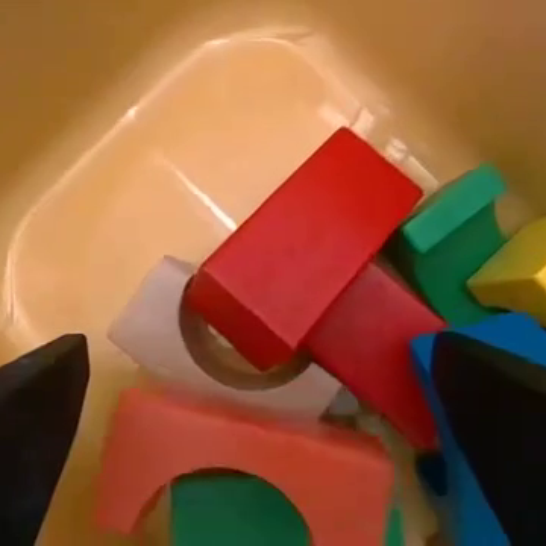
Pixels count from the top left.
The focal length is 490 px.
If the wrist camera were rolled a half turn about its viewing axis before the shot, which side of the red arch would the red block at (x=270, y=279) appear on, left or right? left
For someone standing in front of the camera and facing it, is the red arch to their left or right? right
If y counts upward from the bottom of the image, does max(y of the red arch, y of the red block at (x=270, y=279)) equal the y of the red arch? no
